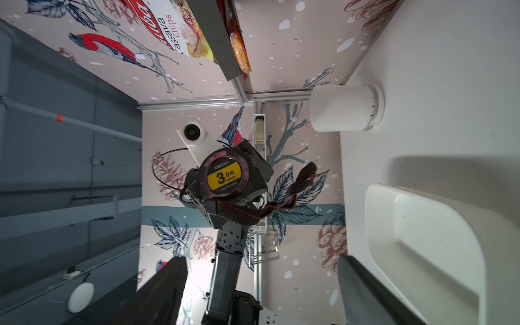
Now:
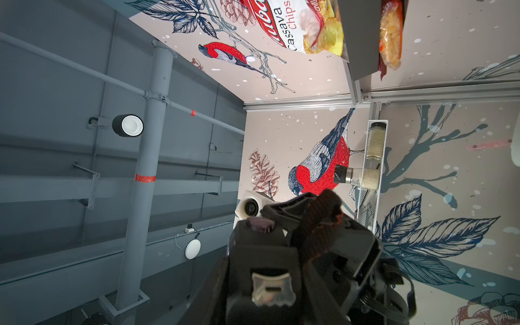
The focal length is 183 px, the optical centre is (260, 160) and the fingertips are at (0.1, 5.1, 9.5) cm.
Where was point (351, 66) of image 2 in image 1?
[223, 70]
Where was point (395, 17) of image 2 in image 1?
[238, 41]
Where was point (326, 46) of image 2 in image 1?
[202, 53]
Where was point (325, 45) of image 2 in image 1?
[201, 52]
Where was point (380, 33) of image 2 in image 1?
[233, 50]
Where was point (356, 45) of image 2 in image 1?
[220, 55]
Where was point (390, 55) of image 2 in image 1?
[242, 64]
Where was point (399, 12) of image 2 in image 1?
[239, 39]
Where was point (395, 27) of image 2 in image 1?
[239, 47]
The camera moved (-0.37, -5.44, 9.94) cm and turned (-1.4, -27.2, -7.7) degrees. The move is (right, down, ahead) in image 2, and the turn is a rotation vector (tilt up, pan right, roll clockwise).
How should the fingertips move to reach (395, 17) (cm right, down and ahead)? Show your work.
Same point in image 1: (238, 41)
Lens distortion: small, but non-square pixels can throw off triangulation
Estimated depth ~ 18.6 cm
Right of the camera ~ 13.8 cm
Down from the camera ~ -13.7 cm
From the fingertips = (right, down, depth) - fingertips = (13.8, -13.7, 18.6) - (0.1, 5.1, 9.5) = (13.7, -18.8, 9.1) cm
Between the fingers? no
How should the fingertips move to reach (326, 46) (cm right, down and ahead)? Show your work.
Same point in image 1: (202, 53)
Lens distortion: small, but non-square pixels can throw off triangulation
Estimated depth ~ 24.9 cm
Right of the camera ~ 9.0 cm
Down from the camera ~ -14.5 cm
From the fingertips = (right, down, depth) - fingertips = (9.0, -14.5, 24.9) - (0.1, 5.1, 9.5) = (8.9, -19.6, 15.4) cm
Between the fingers? no
